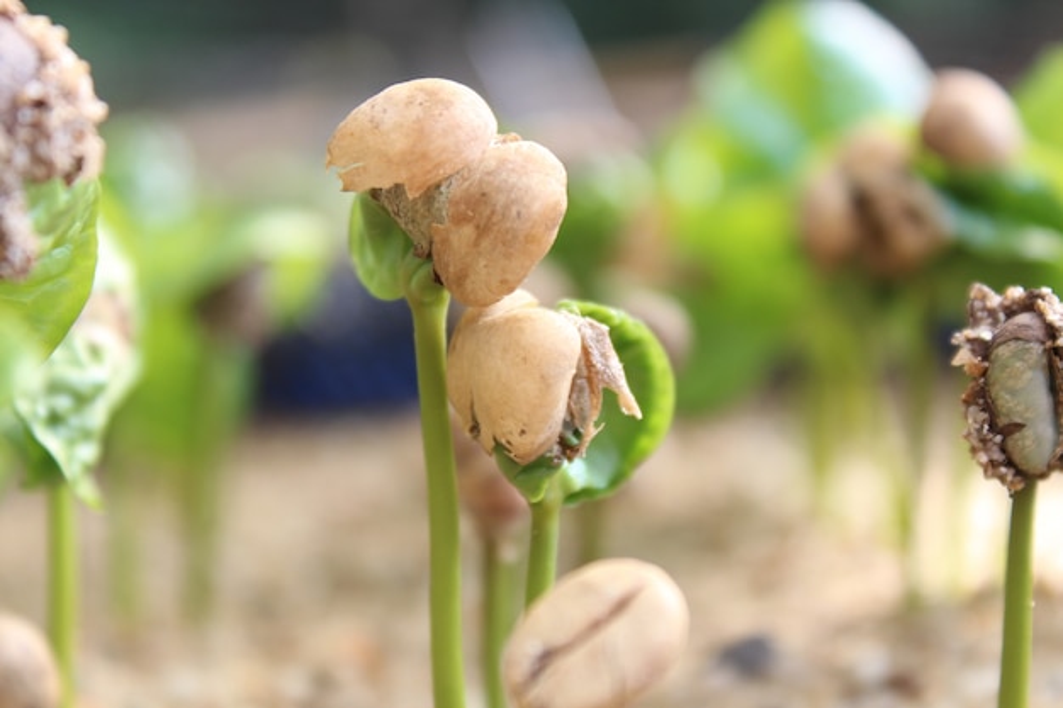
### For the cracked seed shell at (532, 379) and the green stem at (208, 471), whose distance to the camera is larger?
That's the green stem.

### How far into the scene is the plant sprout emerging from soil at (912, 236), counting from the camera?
Approximately 191mm.

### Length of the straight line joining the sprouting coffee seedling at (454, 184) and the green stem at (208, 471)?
96mm or so.

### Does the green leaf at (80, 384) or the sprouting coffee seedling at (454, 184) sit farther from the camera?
The green leaf is further away.

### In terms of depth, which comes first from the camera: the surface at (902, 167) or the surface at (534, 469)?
I'd say the surface at (534, 469).

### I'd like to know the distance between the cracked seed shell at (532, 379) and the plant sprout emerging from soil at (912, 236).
About 61mm, straight-line.

